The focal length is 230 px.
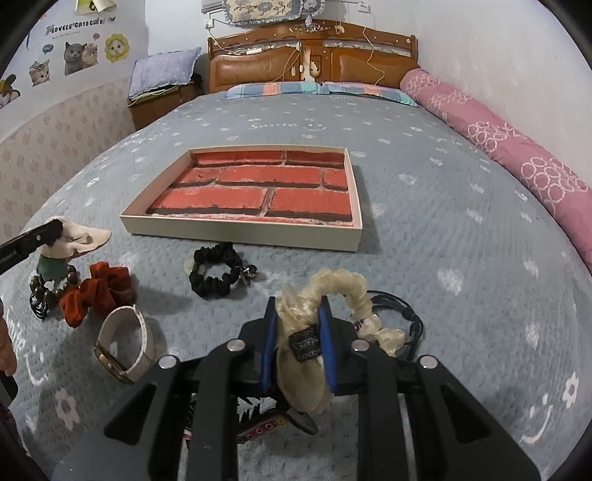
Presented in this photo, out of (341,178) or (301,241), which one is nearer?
(301,241)

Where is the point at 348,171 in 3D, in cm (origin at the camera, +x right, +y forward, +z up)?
(8.6, 36.1, 11.9)

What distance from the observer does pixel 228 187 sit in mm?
356

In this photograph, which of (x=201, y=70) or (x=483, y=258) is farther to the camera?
(x=201, y=70)

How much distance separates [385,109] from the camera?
939 mm

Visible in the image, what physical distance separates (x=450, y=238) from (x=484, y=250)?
0.202 feet

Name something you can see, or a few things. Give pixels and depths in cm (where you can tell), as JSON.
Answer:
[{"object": "wooden headboard", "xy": [311, 63], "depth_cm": 138.0}, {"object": "pink bolster", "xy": [518, 155]}, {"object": "orange scrunchie", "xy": [96, 292]}, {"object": "red brick-pattern floor", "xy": [212, 199], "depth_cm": 33.1}, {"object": "cream scrunchie", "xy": [333, 285], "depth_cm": 11.9}]

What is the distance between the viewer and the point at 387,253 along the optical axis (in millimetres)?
251

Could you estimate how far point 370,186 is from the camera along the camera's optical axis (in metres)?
0.358

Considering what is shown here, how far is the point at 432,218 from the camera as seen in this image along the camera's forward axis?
0.294 meters

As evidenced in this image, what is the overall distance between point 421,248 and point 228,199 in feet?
0.910

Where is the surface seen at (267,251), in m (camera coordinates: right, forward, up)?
(-0.033, 0.257, -0.010)

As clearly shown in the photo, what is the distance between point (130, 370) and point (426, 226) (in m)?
0.374

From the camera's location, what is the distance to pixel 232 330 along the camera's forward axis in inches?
7.40

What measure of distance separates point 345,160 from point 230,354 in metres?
0.389

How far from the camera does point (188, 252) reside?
0.839 ft

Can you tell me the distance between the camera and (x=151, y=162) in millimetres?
483

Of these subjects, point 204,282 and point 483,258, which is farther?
point 483,258
